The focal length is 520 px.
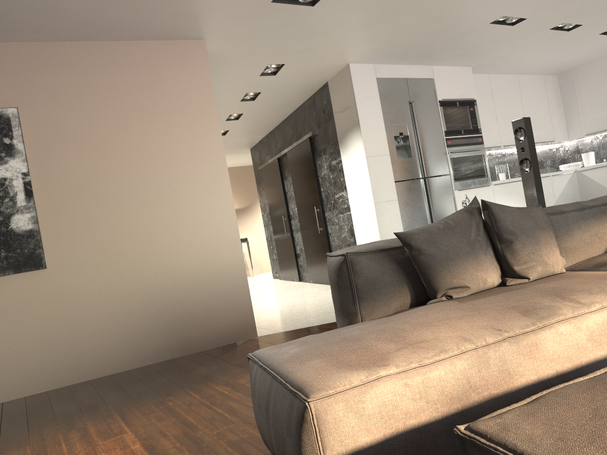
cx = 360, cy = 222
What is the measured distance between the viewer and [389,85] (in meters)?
5.94

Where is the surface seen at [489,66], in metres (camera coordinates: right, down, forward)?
(1.70, -2.05, 6.86)

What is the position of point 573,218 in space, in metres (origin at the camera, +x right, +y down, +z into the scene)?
(1.09, -0.02, 2.68)

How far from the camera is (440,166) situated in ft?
20.5

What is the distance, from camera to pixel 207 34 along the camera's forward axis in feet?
13.8

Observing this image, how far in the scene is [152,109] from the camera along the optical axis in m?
4.11

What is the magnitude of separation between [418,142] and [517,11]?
178cm

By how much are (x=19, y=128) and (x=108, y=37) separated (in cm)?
93

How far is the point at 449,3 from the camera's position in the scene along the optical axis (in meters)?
4.46

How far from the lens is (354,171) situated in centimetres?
595

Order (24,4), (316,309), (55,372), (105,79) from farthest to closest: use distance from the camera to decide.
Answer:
(316,309)
(105,79)
(55,372)
(24,4)

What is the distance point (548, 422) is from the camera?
909mm

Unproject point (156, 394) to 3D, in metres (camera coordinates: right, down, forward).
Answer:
(-1.20, 1.02, 3.07)

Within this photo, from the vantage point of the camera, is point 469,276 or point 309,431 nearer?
point 309,431

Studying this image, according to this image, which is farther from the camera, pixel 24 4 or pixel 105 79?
pixel 105 79

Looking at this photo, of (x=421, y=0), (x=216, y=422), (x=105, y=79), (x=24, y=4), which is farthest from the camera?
(x=421, y=0)

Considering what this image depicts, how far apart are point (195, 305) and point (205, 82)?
1823 millimetres

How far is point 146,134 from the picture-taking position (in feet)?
13.4

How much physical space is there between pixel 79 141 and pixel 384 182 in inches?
119

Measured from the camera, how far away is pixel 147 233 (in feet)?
13.2

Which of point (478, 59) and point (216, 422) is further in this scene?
point (478, 59)

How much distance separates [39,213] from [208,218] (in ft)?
3.87

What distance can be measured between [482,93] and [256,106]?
10.1 ft
